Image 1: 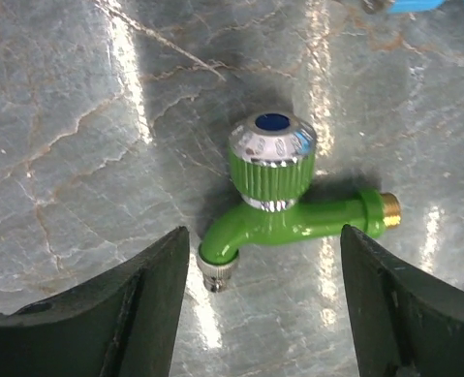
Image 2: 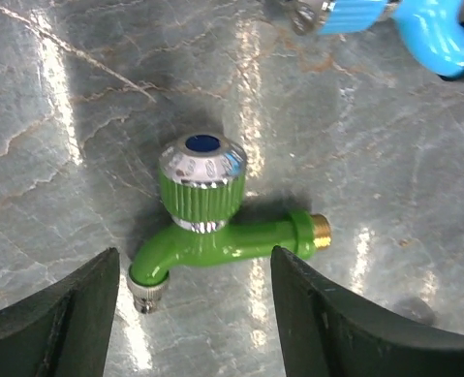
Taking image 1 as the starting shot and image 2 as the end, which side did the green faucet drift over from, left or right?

right

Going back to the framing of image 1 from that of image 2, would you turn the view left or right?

left

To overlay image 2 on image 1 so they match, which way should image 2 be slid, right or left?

right

